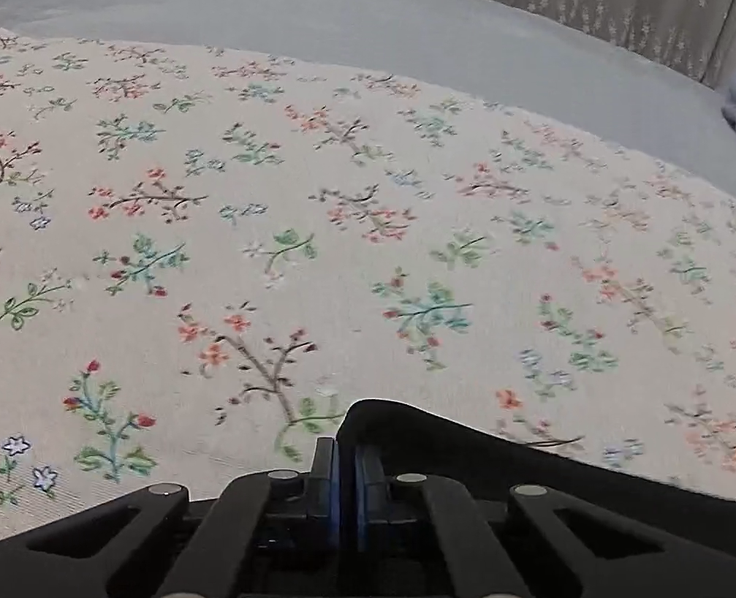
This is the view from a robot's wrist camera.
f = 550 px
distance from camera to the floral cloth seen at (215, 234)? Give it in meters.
About 0.240 m

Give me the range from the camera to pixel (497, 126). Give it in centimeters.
About 40.0 cm

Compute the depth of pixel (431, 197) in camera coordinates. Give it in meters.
About 0.301 m

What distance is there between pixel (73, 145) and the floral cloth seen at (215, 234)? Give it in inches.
About 4.7 in

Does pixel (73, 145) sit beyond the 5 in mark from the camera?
Yep

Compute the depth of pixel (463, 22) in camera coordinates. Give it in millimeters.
About 702 mm

